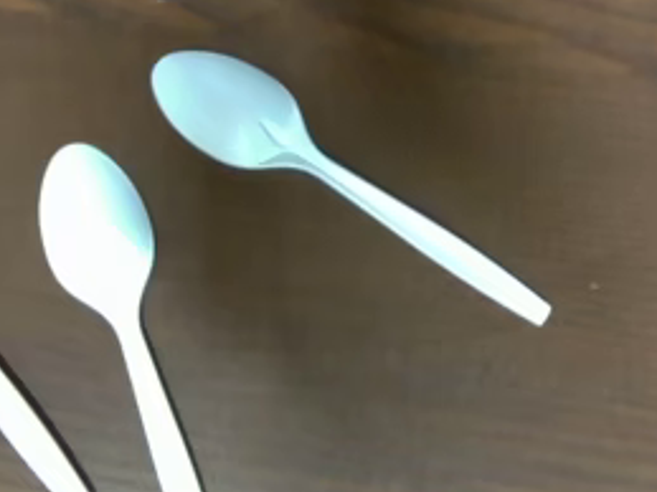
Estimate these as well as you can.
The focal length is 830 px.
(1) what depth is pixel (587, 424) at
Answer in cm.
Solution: 29.1 centimeters
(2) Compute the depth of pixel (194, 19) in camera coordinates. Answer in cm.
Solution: 30.8 centimeters
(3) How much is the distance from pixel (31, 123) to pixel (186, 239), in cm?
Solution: 7.1 centimeters
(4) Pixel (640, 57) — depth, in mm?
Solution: 317 millimeters
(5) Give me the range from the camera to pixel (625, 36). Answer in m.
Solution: 0.319 meters
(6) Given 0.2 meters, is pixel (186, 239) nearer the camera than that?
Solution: no
